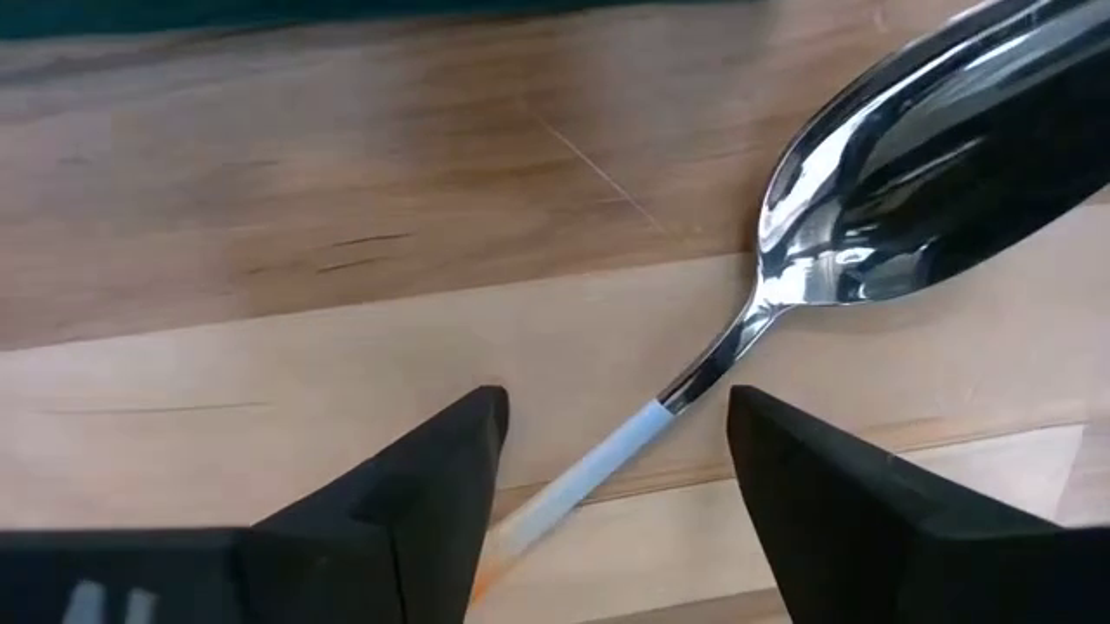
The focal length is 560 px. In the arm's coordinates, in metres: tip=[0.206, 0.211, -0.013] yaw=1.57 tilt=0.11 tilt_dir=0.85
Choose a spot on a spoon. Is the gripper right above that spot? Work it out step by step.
Spoon: pixel (902, 156)
Going straight down, the gripper lands at: (620, 408)
Gap right in the image ≈ 0.049 m
Gap up in the image ≈ 0.047 m
Image right, in the arm's axes = (cos(yaw), sin(yaw)) = (cos(1.57), sin(1.57)) = (0.001, 1.000)
Image up, in the arm's axes = (-sin(yaw), cos(yaw)) = (-1.000, 0.001)
Move = gap right × image right + gap up × image up = 0.049 × (0.001, 1.000) + 0.047 × (-1.000, 0.001) = (-0.047, 0.049) m
New position = tip + move = (0.206, 0.211) + (-0.047, 0.049) = (0.159, 0.260) m
Length of the move = √((-0.047)² + 0.049²) = 0.068 m
Lined up (within 0.02 m)? 0.068 ≥ 0.02, so no
